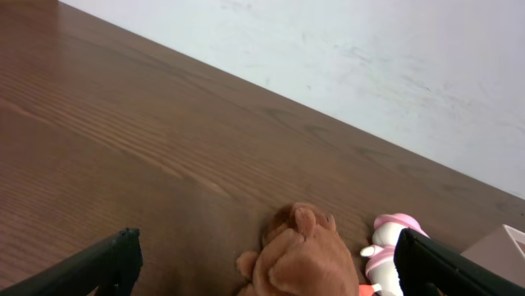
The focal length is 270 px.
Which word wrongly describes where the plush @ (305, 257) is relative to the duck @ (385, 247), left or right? Right
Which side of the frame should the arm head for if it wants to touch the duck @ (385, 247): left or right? Right
